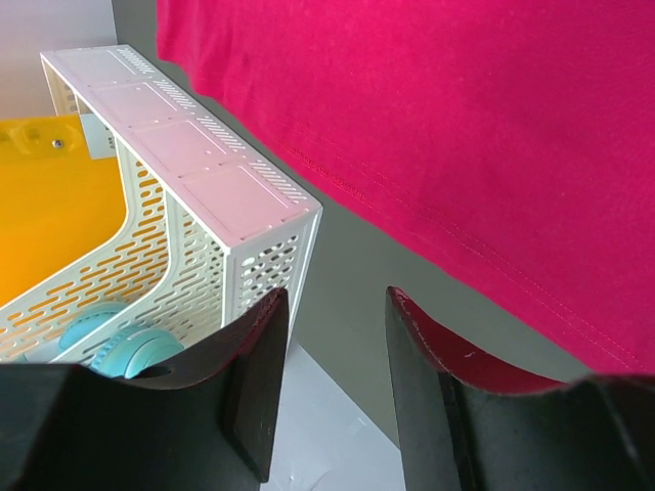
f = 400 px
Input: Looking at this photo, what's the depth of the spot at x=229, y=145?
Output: Relative to the camera, the spot at x=229, y=145 sits at a depth of 348 mm.
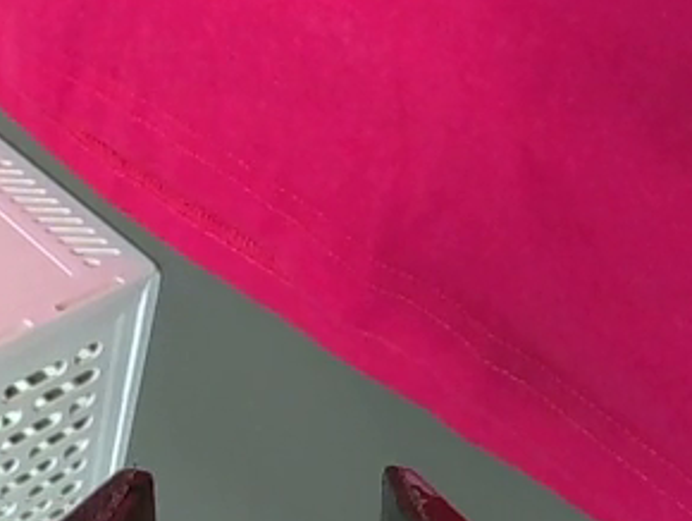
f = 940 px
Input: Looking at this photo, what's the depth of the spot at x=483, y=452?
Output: Relative to the camera, the spot at x=483, y=452 sits at a depth of 244 mm.
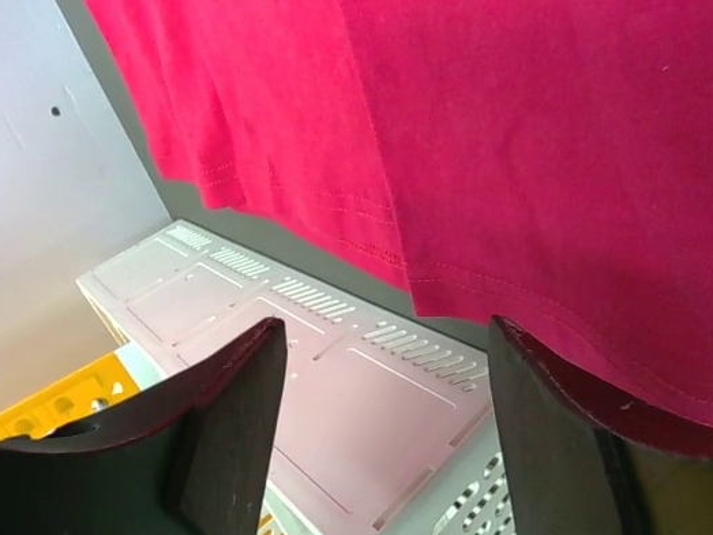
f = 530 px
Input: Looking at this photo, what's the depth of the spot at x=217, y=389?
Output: Relative to the camera, the spot at x=217, y=389 sits at a depth of 96 mm.
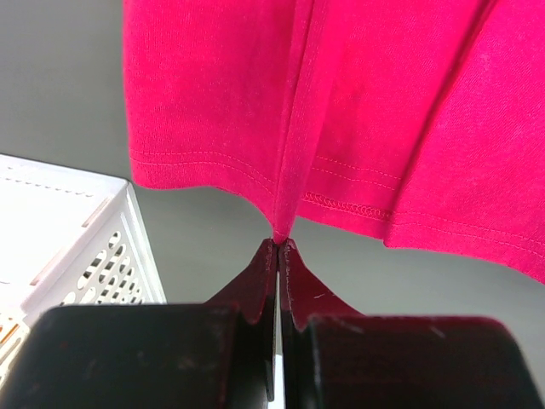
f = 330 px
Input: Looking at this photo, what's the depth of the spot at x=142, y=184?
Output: Relative to the camera, the spot at x=142, y=184 sits at a depth of 165 mm.
